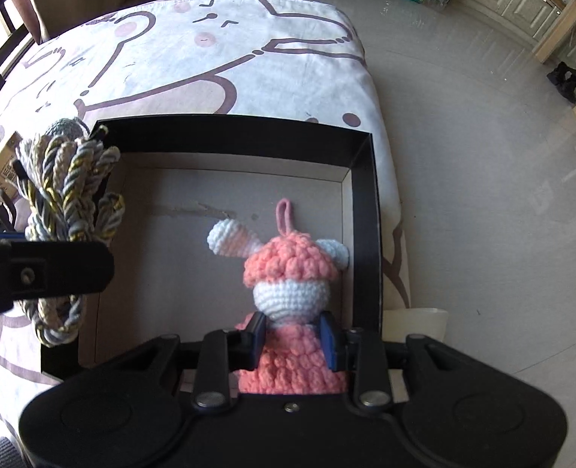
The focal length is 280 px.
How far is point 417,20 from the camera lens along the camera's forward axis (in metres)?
0.656

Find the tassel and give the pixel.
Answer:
(70,191)

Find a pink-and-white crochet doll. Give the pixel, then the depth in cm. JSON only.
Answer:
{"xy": [289, 273], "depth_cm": 11.8}

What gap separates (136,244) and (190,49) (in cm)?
24.5

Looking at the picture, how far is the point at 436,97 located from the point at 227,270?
0.609m

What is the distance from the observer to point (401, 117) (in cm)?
48.1

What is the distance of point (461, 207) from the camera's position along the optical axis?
1.379 feet

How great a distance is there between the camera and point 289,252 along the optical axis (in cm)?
12.1

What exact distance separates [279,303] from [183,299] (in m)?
0.094

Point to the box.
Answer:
(232, 142)

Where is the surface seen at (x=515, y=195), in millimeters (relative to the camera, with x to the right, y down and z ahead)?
(494, -86, 441)

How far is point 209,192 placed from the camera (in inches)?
7.96

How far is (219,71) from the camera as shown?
9.94 inches

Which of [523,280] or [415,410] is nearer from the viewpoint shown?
[415,410]

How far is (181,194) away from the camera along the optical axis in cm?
20.0

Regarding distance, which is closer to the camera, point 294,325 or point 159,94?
point 294,325

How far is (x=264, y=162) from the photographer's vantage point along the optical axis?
200 mm

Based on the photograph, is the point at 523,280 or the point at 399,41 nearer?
the point at 523,280

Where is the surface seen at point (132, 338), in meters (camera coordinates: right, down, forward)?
(-0.112, 0.074, 0.164)

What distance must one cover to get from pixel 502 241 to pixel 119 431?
22.63 inches
